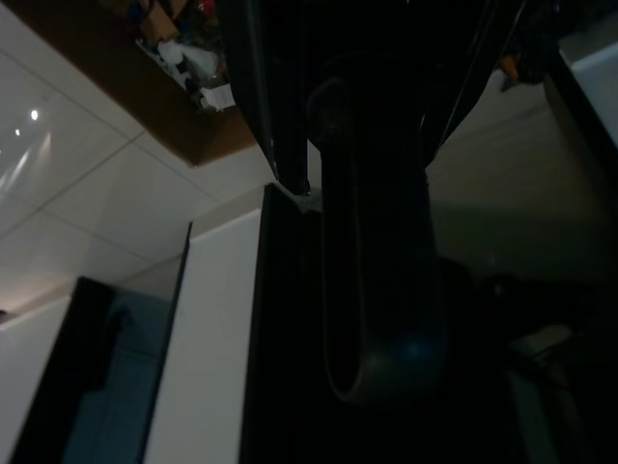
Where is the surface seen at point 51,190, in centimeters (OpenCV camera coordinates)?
(-65.8, -11.9, 95.1)

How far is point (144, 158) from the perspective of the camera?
87.2 cm

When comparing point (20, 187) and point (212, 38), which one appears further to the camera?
point (20, 187)

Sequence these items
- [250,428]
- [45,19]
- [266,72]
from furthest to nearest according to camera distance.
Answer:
1. [250,428]
2. [45,19]
3. [266,72]

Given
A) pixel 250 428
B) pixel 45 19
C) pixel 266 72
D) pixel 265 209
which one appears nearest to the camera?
pixel 266 72

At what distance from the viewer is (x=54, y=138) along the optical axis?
825 mm

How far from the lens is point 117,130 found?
0.810 m

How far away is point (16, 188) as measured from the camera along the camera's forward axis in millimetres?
946

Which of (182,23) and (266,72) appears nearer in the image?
(266,72)

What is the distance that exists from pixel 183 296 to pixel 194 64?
0.532 metres

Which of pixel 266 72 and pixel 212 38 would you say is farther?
pixel 212 38

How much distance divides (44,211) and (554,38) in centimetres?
120.5

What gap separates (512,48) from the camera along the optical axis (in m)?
0.545

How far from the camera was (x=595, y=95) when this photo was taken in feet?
1.948

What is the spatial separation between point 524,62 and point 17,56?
2.772ft

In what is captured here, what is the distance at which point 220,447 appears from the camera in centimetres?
68.1

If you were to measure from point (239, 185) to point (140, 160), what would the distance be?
0.235 m

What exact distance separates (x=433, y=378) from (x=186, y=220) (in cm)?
107.3

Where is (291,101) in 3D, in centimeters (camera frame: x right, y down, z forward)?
(-0.4, -2.4, 6.7)

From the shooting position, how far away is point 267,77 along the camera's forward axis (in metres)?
0.062

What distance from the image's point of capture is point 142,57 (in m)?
0.614

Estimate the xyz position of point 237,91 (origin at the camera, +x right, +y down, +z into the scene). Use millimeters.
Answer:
(-14, -27, 70)

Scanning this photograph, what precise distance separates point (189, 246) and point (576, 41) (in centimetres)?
91.2
